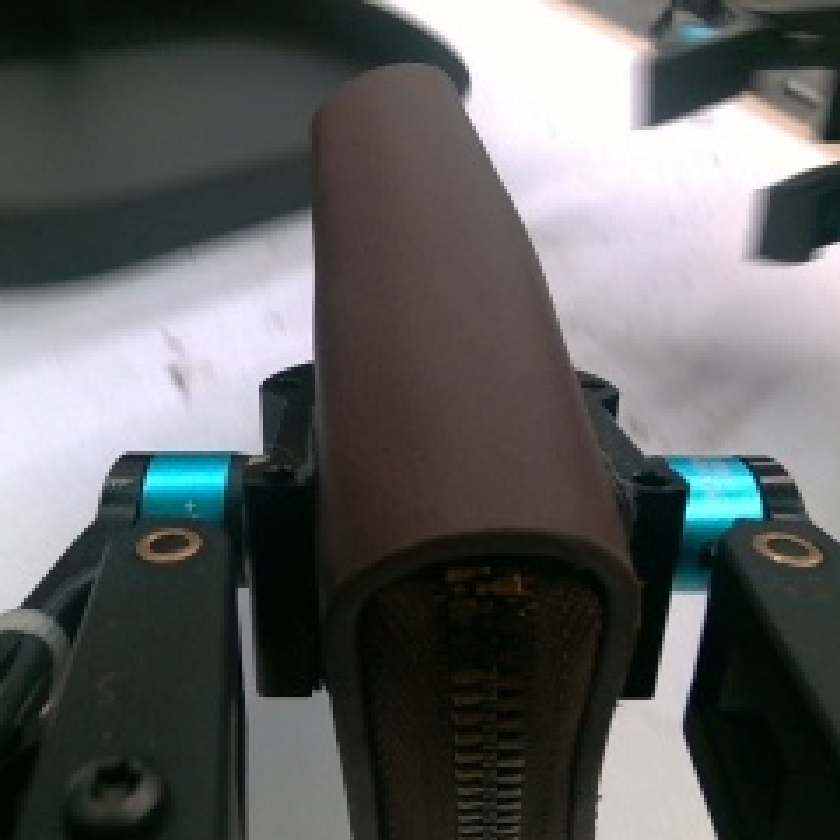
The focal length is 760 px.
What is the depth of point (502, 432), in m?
0.076
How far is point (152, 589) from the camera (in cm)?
7.0
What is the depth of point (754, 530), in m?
0.079
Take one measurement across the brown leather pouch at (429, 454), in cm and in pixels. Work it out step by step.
Actual size ≈ 2.9 cm
Opposite edges: (320, 457), (596, 450)
Size in the image = √((596 − 320)² + (457 − 450)²) = 276 px
